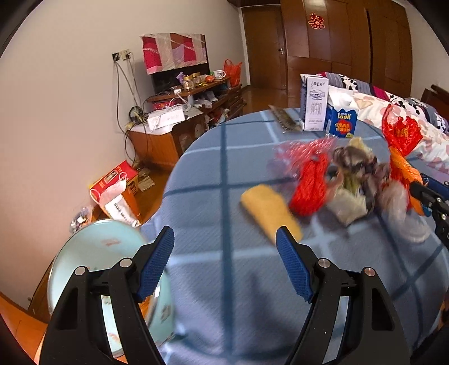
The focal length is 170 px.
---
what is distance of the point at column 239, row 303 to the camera approx. 122 millimetres
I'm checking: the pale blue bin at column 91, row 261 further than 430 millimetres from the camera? nope
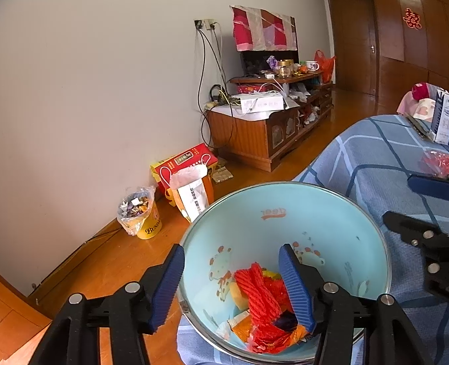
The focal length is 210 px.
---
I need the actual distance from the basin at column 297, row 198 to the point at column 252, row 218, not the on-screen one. approx. 71 millimetres
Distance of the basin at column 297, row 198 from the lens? approx. 271 millimetres
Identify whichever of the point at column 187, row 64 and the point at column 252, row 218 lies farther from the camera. the point at column 187, row 64
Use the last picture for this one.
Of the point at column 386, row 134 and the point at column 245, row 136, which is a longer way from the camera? the point at column 245, row 136
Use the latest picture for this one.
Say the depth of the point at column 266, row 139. approx. 1203 millimetres
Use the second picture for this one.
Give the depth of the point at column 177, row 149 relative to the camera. approx. 1334 millimetres
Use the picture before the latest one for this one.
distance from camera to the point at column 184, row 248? approx. 174 millimetres
